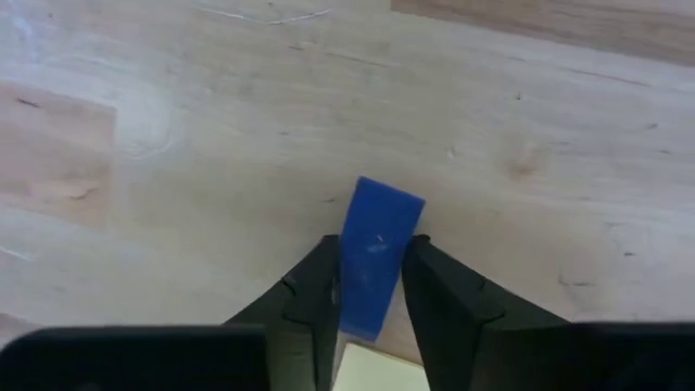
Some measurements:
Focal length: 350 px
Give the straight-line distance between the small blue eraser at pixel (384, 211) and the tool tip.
2.5 cm.
